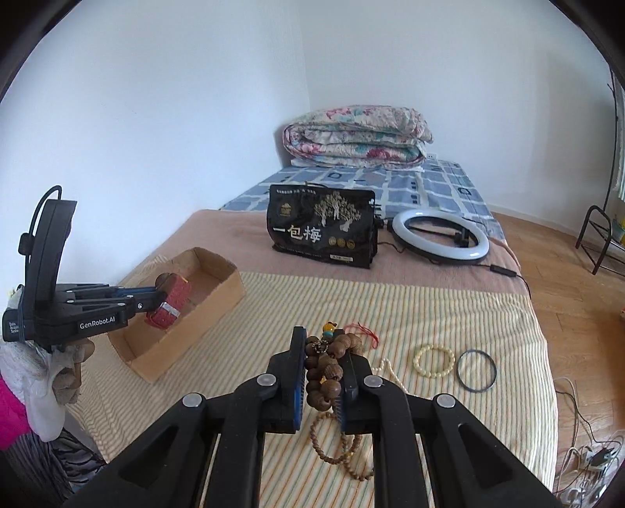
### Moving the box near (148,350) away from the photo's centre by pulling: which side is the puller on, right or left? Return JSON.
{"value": "left"}

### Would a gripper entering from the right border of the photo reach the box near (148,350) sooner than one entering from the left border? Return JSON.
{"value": "no"}

